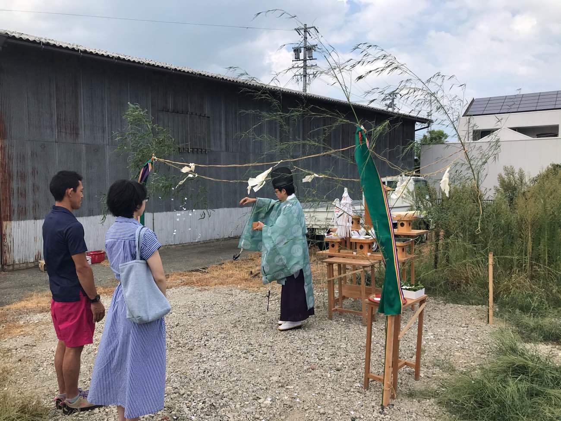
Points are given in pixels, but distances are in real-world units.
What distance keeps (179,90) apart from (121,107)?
1.64 metres

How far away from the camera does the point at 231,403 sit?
3.02 m

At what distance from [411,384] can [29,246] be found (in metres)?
7.68

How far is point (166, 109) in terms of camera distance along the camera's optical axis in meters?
10.3

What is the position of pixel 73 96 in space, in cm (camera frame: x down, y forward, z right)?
(-230, 869, -418)

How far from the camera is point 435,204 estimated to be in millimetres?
6258

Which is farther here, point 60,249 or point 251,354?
point 251,354

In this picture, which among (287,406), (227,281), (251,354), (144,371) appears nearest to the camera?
(144,371)

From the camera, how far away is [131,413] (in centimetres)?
237

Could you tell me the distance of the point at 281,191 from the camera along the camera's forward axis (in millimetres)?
4457

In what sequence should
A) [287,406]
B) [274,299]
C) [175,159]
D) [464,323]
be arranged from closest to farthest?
1. [287,406]
2. [464,323]
3. [274,299]
4. [175,159]

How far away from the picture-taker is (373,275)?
15.0 feet

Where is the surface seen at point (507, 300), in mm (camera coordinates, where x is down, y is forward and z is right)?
(1036, 4961, 2624)

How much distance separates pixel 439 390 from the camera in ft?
9.97

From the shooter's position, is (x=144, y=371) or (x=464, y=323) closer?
(x=144, y=371)

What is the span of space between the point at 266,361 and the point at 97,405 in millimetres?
1451

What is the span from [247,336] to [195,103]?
790cm

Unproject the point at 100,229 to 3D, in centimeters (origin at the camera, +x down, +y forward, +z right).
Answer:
(42, 923, -386)

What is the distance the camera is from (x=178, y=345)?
414 centimetres

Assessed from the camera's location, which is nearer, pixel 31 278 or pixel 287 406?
pixel 287 406

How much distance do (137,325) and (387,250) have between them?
1546mm

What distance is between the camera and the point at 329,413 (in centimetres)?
289

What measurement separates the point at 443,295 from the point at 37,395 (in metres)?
4.66
